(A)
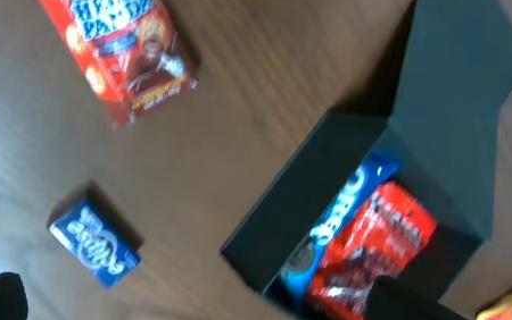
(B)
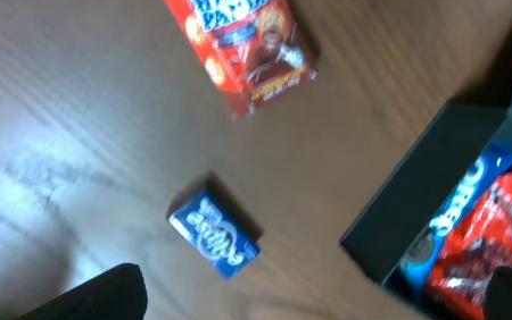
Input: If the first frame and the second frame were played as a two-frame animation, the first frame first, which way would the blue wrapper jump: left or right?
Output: Right
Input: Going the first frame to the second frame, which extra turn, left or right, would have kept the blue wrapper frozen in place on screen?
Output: Right
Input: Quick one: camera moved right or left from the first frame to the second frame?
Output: Left
